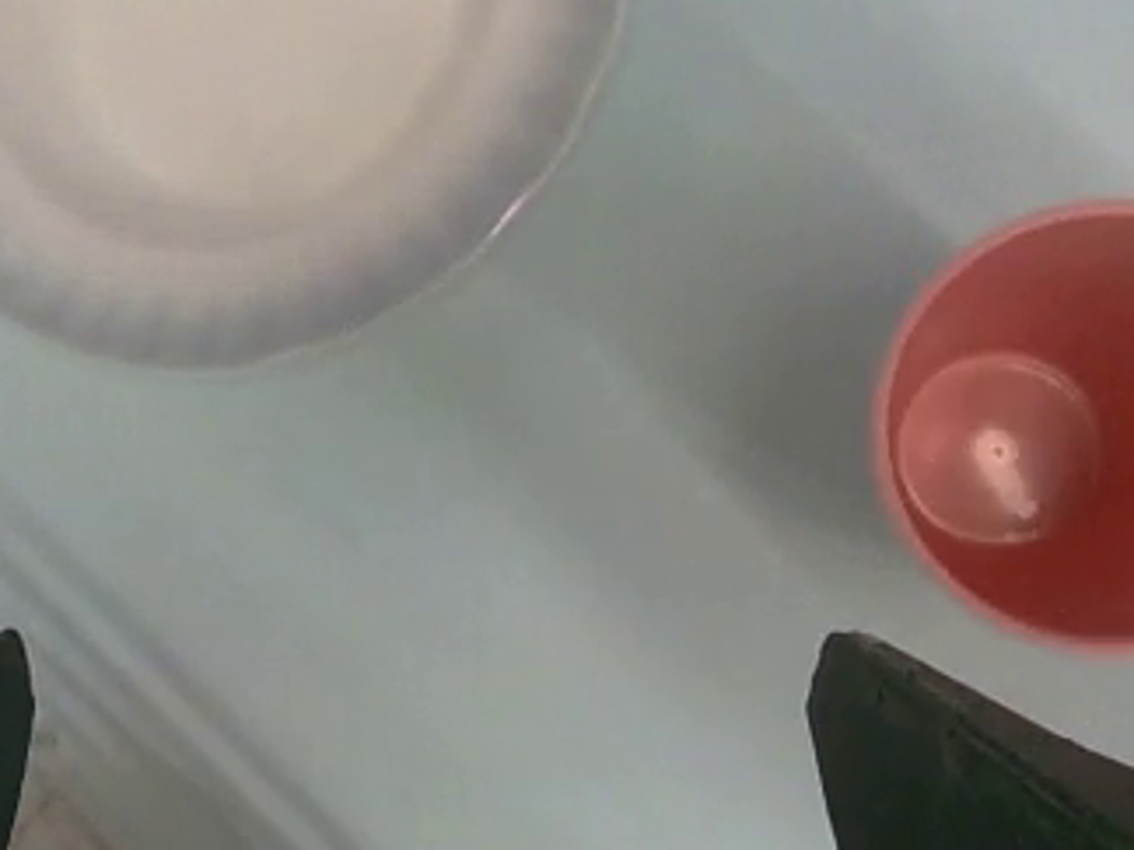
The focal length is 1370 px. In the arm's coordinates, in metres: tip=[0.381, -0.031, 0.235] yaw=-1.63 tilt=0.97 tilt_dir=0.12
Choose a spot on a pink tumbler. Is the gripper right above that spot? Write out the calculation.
Pink tumbler: at (1121, 386)
Where the gripper would land: (636, 626)
Gap right in the image: about 0.110 m
Gap up in the image: about 0.054 m
Image right, in the arm's axes = (cos(yaw), sin(yaw)) = (cos(-1.63), sin(-1.63)) = (-0.059, -0.998)
Image up, in the arm's axes = (-sin(yaw), cos(yaw)) = (0.998, -0.059)
Move = gap right * image right + gap up * image up = 0.110 * (-0.059, -0.998) + 0.054 * (0.998, -0.059) = (0.047, -0.113) m
New position = tip + move = (0.381, -0.031) + (0.047, -0.113) = (0.428, -0.144) m
Length of the move = sqrt(0.047^2 + (-0.113)^2) = 0.122 m
Lined up (within 0.02 m)? 0.122 >= 0.02, so no
